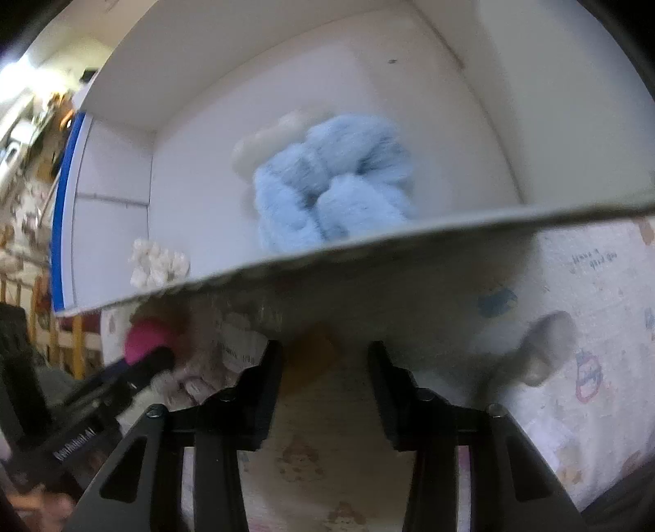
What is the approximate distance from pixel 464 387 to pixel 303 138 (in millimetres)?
142

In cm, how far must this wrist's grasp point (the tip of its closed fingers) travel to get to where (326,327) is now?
1.4

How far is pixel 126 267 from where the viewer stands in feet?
0.664

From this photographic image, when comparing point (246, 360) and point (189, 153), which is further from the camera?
point (189, 153)

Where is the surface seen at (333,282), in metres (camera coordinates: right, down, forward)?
(0.004, 0.000, 0.135)

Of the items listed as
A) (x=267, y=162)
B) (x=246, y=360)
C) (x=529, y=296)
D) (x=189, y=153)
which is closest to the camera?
(x=529, y=296)

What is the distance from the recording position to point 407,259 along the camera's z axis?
0.398 feet

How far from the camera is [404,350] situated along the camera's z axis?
11.3 centimetres

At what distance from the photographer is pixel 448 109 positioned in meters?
0.108

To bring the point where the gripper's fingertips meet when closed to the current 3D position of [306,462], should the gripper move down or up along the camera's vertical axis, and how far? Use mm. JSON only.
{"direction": "down", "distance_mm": 66}

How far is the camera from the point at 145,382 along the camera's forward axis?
12.2 centimetres

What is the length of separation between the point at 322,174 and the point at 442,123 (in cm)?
8.0

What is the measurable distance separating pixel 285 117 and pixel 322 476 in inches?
7.70

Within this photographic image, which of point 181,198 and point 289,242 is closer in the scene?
point 289,242

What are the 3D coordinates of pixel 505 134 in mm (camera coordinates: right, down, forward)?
(96, -81, 91)

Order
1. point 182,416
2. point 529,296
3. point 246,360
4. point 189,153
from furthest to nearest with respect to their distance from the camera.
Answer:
1. point 189,153
2. point 246,360
3. point 529,296
4. point 182,416

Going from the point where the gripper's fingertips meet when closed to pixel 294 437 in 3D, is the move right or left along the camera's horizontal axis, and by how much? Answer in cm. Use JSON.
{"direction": "left", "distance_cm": 1.9}

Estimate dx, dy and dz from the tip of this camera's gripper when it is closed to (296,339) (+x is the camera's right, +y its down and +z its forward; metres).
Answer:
(-0.018, -0.005, 0.009)

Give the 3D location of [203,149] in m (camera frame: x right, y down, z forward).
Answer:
(-0.113, -0.124, 0.188)

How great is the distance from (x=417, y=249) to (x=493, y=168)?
0.215ft

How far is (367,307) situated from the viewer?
0.412 ft

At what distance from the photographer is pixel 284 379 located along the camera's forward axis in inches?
5.26

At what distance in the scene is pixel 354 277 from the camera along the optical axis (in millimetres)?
131

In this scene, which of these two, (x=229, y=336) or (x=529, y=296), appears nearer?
(x=529, y=296)

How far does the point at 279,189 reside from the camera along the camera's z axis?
10.7 centimetres

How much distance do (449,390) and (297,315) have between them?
90 millimetres

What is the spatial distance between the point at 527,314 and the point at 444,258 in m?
0.051
